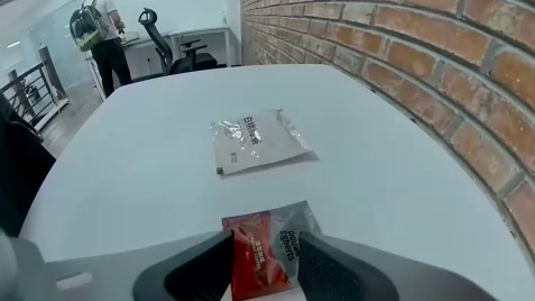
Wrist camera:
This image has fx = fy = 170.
* **the white packet width (inches):** 3.8
* **depth of the white packet (inches):** 7.4
